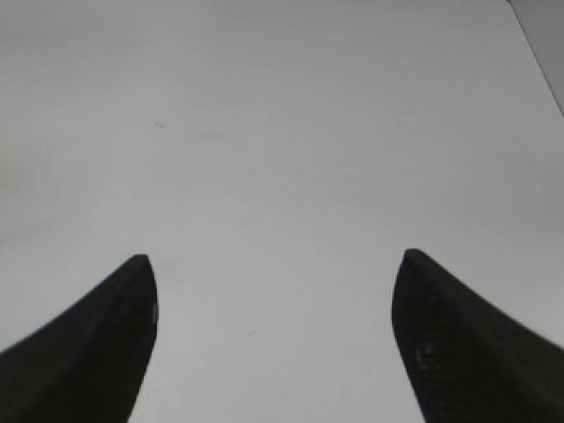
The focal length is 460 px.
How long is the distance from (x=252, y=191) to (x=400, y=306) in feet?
0.94

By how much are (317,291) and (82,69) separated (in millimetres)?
350

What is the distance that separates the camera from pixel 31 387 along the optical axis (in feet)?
0.22

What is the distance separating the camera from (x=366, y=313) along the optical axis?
335 mm

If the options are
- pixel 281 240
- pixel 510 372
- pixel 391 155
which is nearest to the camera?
pixel 510 372

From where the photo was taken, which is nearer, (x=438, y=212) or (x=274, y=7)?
(x=438, y=212)

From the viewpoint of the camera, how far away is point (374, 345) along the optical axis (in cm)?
32.1

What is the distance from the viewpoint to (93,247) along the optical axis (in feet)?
1.18

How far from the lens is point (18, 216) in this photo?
37.5 cm

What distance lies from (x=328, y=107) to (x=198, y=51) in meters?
0.17

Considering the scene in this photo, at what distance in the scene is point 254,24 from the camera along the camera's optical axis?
544 mm

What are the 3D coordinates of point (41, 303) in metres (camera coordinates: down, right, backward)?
(0.065, -0.171, -0.333)

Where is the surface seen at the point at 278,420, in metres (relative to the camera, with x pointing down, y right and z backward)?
(0.130, -0.002, -0.292)

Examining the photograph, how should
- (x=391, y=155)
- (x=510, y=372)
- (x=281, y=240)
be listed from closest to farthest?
(x=510, y=372) < (x=281, y=240) < (x=391, y=155)

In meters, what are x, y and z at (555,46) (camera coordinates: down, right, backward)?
(-0.176, 0.291, -0.485)

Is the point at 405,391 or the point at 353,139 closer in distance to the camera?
the point at 405,391

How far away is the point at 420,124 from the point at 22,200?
0.37 metres

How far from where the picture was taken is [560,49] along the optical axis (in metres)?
0.48

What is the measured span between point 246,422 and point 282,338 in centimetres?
5.7

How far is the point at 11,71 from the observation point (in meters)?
0.48

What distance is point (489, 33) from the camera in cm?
54.5

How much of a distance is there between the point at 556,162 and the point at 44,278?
447 millimetres

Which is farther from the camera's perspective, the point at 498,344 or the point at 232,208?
the point at 232,208
